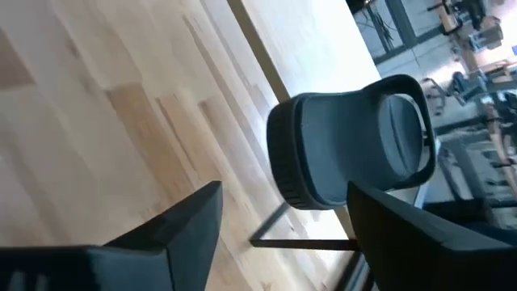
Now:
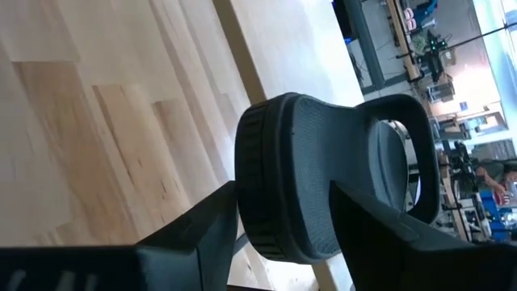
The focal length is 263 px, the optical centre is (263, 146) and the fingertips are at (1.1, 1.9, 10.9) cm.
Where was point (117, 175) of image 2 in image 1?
[182, 162]
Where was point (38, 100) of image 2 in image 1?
[123, 116]
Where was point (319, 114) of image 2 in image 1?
[327, 105]
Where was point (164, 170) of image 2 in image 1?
[214, 155]
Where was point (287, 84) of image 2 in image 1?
[304, 74]
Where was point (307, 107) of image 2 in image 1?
[316, 103]
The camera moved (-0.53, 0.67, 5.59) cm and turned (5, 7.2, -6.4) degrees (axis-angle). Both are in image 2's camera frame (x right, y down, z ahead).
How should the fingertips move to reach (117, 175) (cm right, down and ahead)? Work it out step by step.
Match in image 1: (182, 162)
Lens distortion: small
Without the rotation = (182, 162) rotated by (-5, -7.2, 6.4) degrees = (141, 175)
Disparity in x = 141 - 117 = 24 px
Pixels from centre = 141 - 263 = -122 px
Depth = (focal length · move right - pixels from centre · move ahead) / disparity = (263 · (-0.53) - (-122) · 5.59) / 24 = (-139.39 - (-681.98)) / 24 = 542.59 / 24 = 22.6 cm
Right of the camera ≈ -12.7 cm
Down from the camera ≈ 2.5 cm
Offset = (right, down, depth) - fingertips = (-12.7, 2.5, 22.6) - (1.1, 1.9, 10.9) = (-13.8, 0.6, 11.7) cm
Is that point where the fingertips would close? no
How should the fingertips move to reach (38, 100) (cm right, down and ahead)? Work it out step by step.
Match in image 1: (123, 116)
Lens distortion: small
Without the rotation = (123, 116) rotated by (-5, -7.2, 6.4) degrees = (82, 119)
Disparity in x = 82 - 38 = 44 px
Pixels from centre = 82 - 263 = -181 px
Depth = (focal length · move right - pixels from centre · move ahead) / disparity = (263 · (-0.53) - (-181) · 5.59) / 44 = (-139.39 - (-1011.79)) / 44 = 872.4 / 44 = 19.8 cm
Right of the camera ≈ -17.2 cm
Down from the camera ≈ -3.5 cm
Offset = (right, down, depth) - fingertips = (-17.2, -3.5, 19.8) - (1.1, 1.9, 10.9) = (-18.3, -5.4, 8.9) cm
Is that point where the fingertips would close? no
